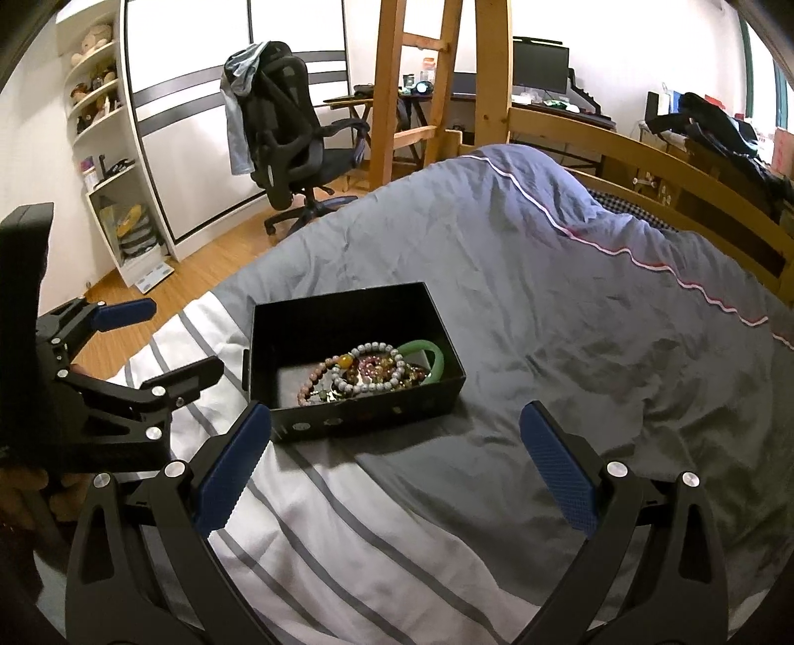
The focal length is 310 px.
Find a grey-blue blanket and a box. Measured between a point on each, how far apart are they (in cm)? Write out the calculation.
Grey-blue blanket: pixel (657, 352), depth ≈ 26.9 cm
Box: pixel (301, 332), depth ≈ 31.3 cm
Offset in the image plane ≈ 41.3 cm
Depth offset = 31.3 − 26.9 = 4.4 cm
Distance = √(offset in the image plane² + depth offset²) = √(41.3² + 4.4²) = 41.5 cm
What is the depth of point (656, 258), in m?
0.391
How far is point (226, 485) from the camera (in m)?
0.071
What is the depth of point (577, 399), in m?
0.269
